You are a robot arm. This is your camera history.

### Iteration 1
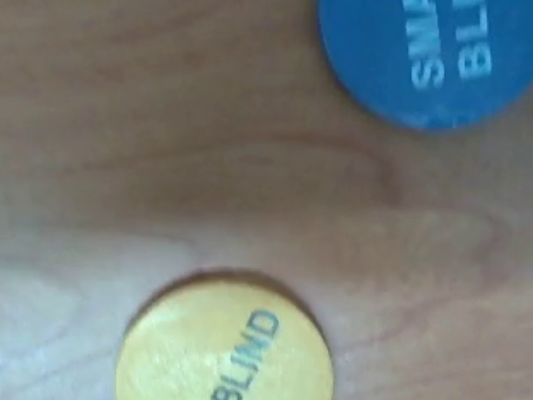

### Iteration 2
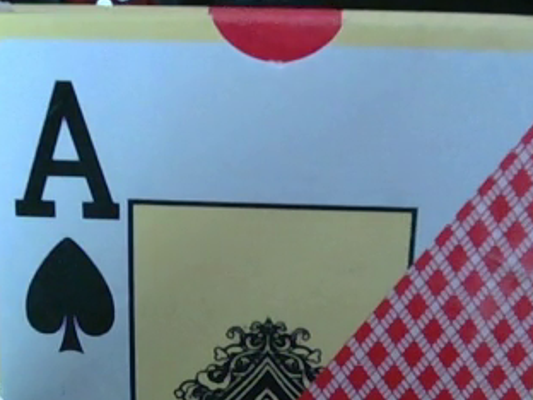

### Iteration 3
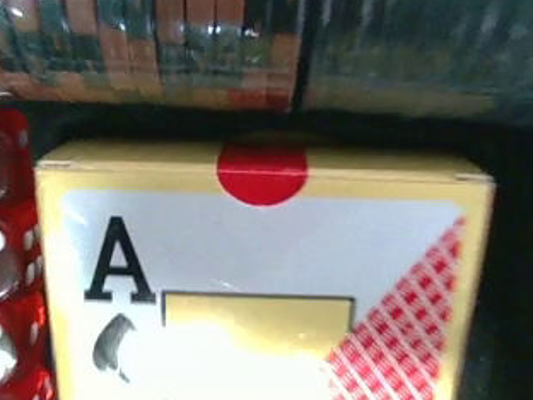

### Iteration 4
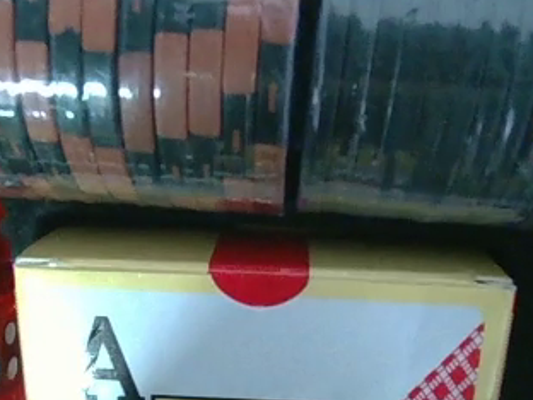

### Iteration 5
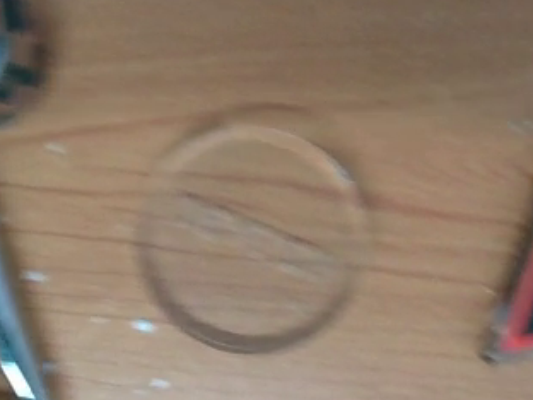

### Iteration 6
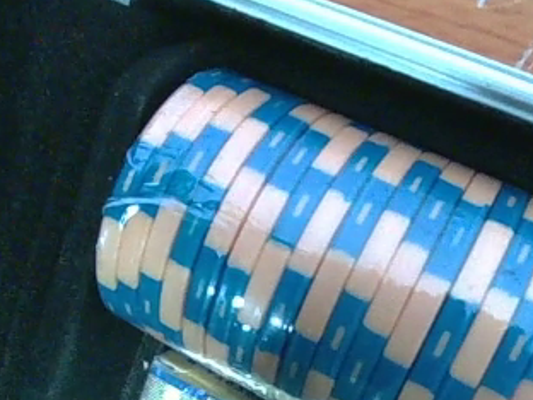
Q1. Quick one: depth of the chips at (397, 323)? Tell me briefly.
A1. The chips at (397, 323) are at a depth of 7.2 cm.

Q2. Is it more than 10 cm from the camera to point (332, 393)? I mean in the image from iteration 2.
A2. no

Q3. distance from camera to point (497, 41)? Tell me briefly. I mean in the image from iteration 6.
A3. Point (497, 41) appears at a camera distance of 10.6 cm.

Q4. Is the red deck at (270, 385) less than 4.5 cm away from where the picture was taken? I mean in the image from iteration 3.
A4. no

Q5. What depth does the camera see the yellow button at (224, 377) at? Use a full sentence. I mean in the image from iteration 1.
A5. The distance from the camera to the yellow button at (224, 377) is 14.2 cm.

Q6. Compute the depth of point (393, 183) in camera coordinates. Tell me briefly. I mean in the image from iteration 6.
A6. The distance between the lens and point (393, 183) is 7.8 cm.

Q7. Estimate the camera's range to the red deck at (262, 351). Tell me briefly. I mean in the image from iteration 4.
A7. The red deck at (262, 351) sits 8.6 cm from the camera.

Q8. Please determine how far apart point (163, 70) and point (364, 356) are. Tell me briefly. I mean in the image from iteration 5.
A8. Going straight from point (163, 70) to point (364, 356) covers 9.7 cm.

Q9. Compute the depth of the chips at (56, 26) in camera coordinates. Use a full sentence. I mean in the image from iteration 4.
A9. Looking through the camera, the chips at (56, 26) are about 7.0 cm away.

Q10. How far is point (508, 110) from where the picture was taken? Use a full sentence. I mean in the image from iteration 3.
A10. The distance from the camera to point (508, 110) comes out to 9.0 cm.

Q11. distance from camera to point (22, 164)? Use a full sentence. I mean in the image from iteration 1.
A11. From where the picture was taken, point (22, 164) is about 13.5 cm away.

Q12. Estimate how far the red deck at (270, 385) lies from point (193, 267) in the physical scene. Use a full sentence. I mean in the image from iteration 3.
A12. The direct distance between point (193, 267) and the red deck at (270, 385) works out to 2.3 cm.

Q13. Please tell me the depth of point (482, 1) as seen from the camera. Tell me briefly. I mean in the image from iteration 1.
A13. Along the camera's viewing axis, point (482, 1) is 12.7 cm out.

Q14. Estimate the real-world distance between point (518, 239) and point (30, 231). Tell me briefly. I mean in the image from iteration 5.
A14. Going straight from point (518, 239) to point (30, 231) covers 13.7 cm.

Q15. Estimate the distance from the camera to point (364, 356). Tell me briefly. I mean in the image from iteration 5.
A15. Point (364, 356) sits 18.7 cm from the camera.

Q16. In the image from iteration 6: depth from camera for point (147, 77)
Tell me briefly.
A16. The depth of point (147, 77) is 8.7 cm.

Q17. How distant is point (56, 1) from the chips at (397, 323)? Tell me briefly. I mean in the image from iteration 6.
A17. Straight-line distance, the chips at (397, 323) to point (56, 1): 5.9 cm.

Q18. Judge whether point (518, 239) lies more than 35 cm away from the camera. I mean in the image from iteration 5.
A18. no

